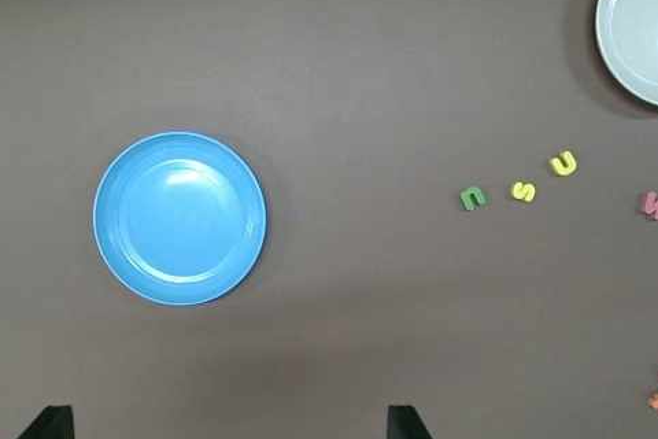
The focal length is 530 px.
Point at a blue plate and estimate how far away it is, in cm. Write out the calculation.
Pixel: (177, 202)
Edges: (93, 218), (265, 218)
Size in pixels = 265 - 93 = 172 px
Physical size ≈ 19.7 cm
Distance = focal length · physical size / size in pixels = 530 · 19.7 / 172 = 60.7 cm
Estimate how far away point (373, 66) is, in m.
0.61
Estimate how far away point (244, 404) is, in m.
0.64
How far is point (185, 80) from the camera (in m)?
0.62
